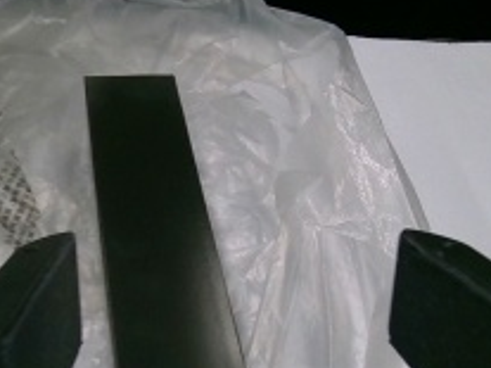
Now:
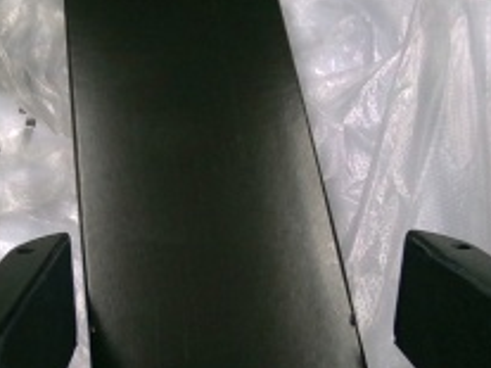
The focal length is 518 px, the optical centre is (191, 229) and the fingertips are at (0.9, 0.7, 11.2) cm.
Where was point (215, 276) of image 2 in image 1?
[178, 352]
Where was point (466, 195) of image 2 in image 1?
[315, 323]
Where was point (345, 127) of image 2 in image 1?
[246, 280]
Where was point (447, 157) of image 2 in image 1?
[303, 300]
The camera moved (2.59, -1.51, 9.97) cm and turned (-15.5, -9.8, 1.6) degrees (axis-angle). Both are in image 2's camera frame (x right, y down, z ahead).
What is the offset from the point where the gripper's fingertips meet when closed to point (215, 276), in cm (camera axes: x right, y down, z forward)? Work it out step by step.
Match in image 1: (178, 352)
Lens distortion: small
With the camera's turn undone = (178, 352) rotated by (15.5, 9.8, -1.6) degrees = (268, 209)
Shift in y = 209 - 276 = -67 px
Pixels from centre = 209 - 229 = -20 px
Depth = (focal length · move down - pixels from centre · move ahead) / shift = (518 · (-1.51) - (-20) · 9.97) / (-67) = (-782.18 - (-199.4)) / (-67) = -582.78 / (-67) = 8.7 cm
Right of the camera = (x - centre x) · depth / focal length = (215 - 191) · 8.7 / 518 = 0.4 cm
Down from the camera = (y - centre y) · depth / focal length = (276 - 229) · 8.7 / 518 = 0.8 cm
From the fingertips = (right, down, depth) - fingertips = (0.4, 0.8, 8.7) - (0.9, 0.7, 11.2) = (-0.5, 0.1, -2.5) cm
Between the fingers? yes
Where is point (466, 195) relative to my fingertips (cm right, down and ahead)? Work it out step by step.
Match in image 1: (315, 323)
Lens distortion: small
With the camera's turn undone = (315, 323) rotated by (15.5, 9.8, -1.6) degrees = (413, 178)
Shift in x = 413 - 466 = -53 px
Pixels from centre = 413 - 191 = 222 px
Depth = (focal length · move right - pixels from centre · move ahead) / shift = (518 · 2.59 - 222 · 9.97) / (-53) = (1341.62 - 2213.34) / (-53) = -871.72 / (-53) = 16.4 cm
Right of the camera = (x - centre x) · depth / focal length = (466 - 191) · 16.4 / 518 = 8.7 cm
Down from the camera = (y - centre y) · depth / focal length = (195 - 229) · 16.4 / 518 = -1.1 cm
From the fingertips = (right, down, depth) - fingertips = (8.7, -1.1, 16.4) - (0.9, 0.7, 11.2) = (7.8, -1.8, 5.2) cm
Between the fingers? no
